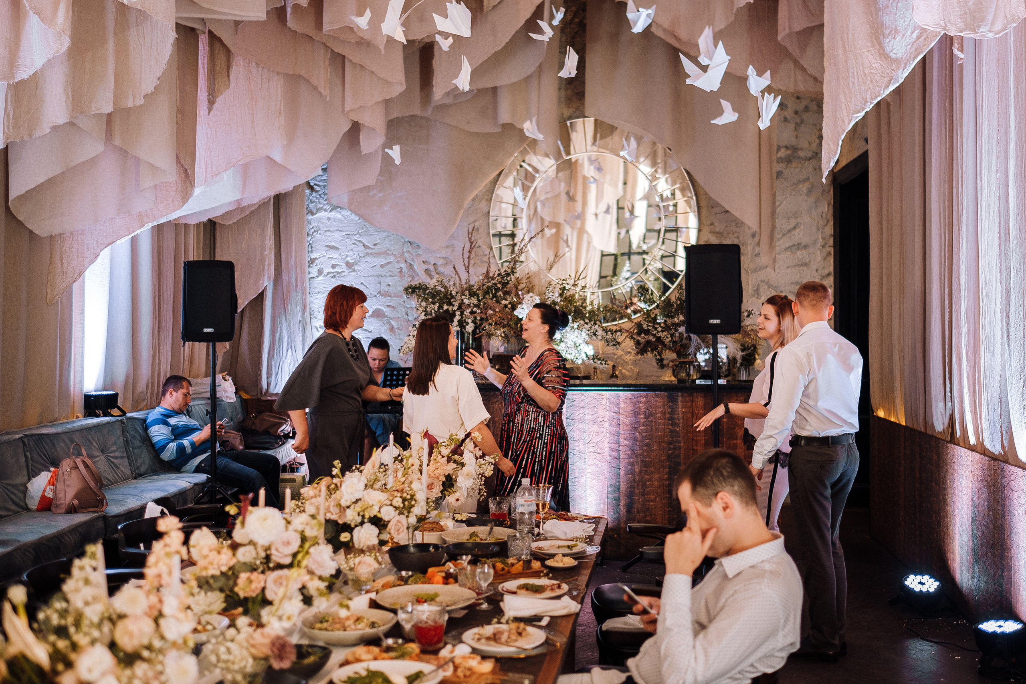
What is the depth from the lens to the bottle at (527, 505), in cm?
377.8
